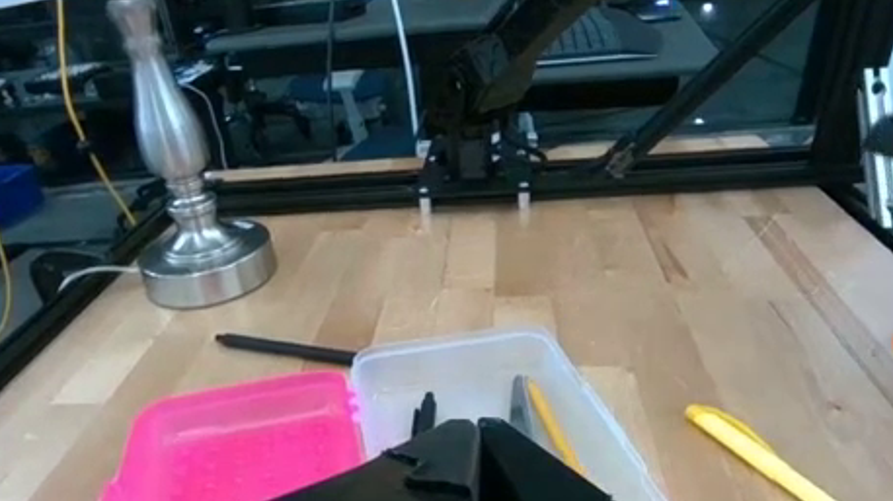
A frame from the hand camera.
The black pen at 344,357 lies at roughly 48 cm from the camera.
